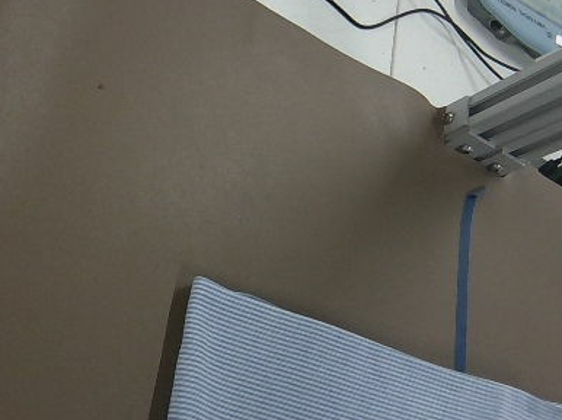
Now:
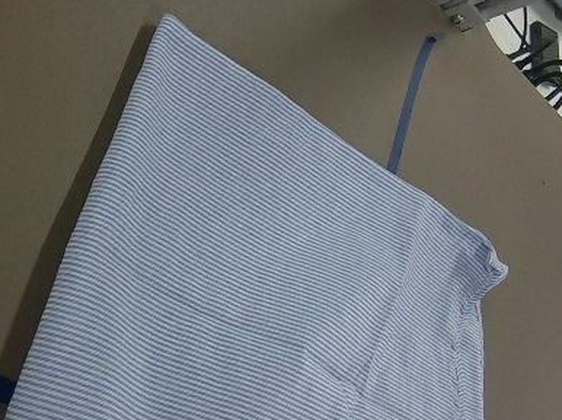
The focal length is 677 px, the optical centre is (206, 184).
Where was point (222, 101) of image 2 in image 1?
[269, 348]
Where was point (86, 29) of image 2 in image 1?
[119, 322]
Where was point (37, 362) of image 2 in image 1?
out of view
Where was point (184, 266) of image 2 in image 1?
out of view
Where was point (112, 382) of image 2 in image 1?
out of view
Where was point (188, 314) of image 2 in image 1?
out of view
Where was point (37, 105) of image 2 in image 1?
out of view
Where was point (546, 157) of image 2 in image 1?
out of view
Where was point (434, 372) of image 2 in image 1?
out of view
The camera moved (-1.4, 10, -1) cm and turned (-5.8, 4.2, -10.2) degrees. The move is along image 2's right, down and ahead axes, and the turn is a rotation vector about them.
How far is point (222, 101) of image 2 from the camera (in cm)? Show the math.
In image 1: (269, 348)
Lens distortion: small
Corrected for the turn = (269, 348) rotated by (5.8, -4.2, 10.2) degrees = (195, 281)
Shift in y = 281 - 101 = 180 px
Pixels from centre = 281 - 184 = 97 px
Depth = (focal length · move down - pixels from centre · move ahead) / shift = (677 · 10 - 97 · (-1)) / 180 = (6770 - (-97)) / 180 = 6867 / 180 = 38.1 cm
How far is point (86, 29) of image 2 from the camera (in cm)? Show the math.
In image 1: (119, 322)
Lens distortion: small
Corrected for the turn = (119, 322) rotated by (5.8, -4.2, 10.2) degrees = (53, 232)
Shift in y = 232 - 29 = 203 px
Pixels from centre = 232 - 184 = 48 px
Depth = (focal length · move down - pixels from centre · move ahead) / shift = (677 · 10 - 48 · (-1)) / 203 = (6770 - (-48)) / 203 = 6818 / 203 = 33.6 cm
